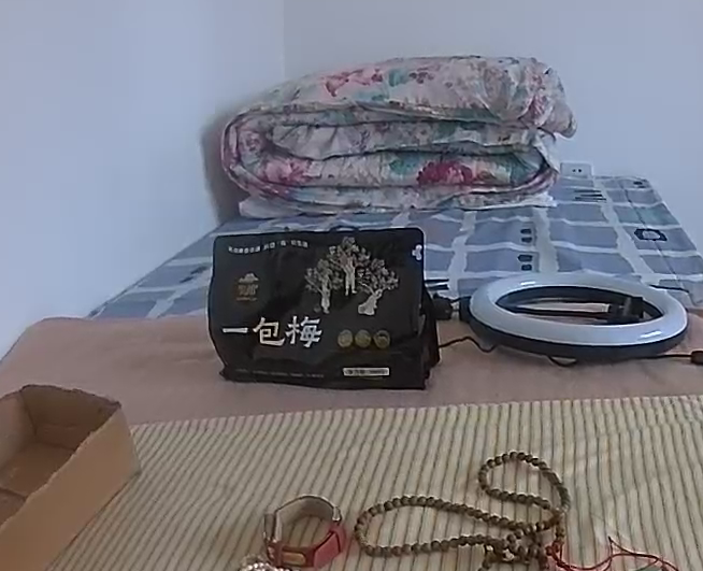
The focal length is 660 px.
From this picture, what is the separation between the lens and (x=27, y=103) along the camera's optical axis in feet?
2.97

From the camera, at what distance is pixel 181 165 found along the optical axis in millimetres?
1363

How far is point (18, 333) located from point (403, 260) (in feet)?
2.05

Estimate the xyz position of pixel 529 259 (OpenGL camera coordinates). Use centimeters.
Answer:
(28.3, 4.4, -104.4)

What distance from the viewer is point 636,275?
0.93m

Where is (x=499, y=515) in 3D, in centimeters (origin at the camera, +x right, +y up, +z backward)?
(9.9, -15.8, -42.8)

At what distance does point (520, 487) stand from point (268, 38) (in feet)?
5.13

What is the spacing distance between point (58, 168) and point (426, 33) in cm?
110.4

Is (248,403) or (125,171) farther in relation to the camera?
(125,171)

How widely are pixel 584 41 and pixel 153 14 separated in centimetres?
109.1

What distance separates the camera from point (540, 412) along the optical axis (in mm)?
556

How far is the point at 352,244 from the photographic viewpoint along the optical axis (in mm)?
646

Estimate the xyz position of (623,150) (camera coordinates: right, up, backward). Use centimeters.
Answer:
(72.1, 39.7, -170.0)

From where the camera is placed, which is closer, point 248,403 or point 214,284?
point 248,403

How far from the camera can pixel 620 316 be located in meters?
0.71

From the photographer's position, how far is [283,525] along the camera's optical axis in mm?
456

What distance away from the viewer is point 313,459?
1.766 ft

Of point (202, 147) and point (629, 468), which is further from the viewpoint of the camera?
point (202, 147)

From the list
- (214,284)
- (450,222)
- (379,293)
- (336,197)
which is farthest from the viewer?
(336,197)

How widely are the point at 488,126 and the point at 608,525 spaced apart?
1044 millimetres

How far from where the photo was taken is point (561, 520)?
0.41 metres

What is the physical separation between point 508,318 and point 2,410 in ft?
1.75

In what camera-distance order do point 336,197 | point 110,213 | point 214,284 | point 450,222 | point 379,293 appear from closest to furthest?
point 379,293 < point 214,284 < point 110,213 < point 450,222 < point 336,197
